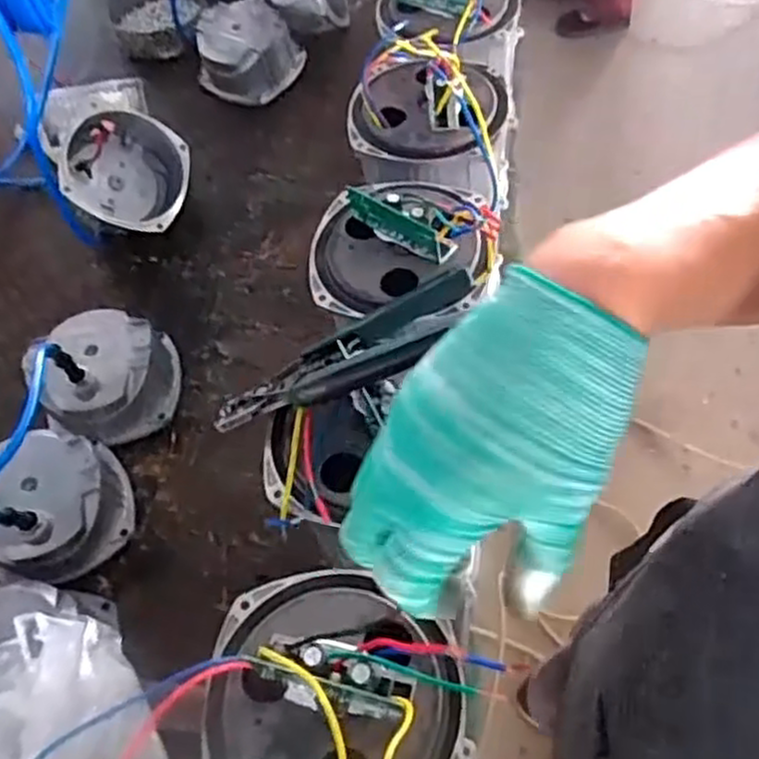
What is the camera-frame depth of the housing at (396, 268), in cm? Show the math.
Edges: (309, 252), (486, 251)
Real size across the line of sight ≈ 12.8 cm
Size in pixels = sqrt((486 - 309)^2 + (252 - 251)^2) = 177 px
Focal length ≈ 740 px
Distance = focal length * real size / size in pixels = 740 * 12.8 / 177 = 53.5 cm
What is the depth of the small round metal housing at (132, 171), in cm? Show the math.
Edges: (56, 171), (190, 171)
Real size across the line of sight ≈ 15.1 cm
Size in pixels = 190 - 56 = 134 px
Distance = focal length * real size / size in pixels = 740 * 15.1 / 134 = 83.4 cm
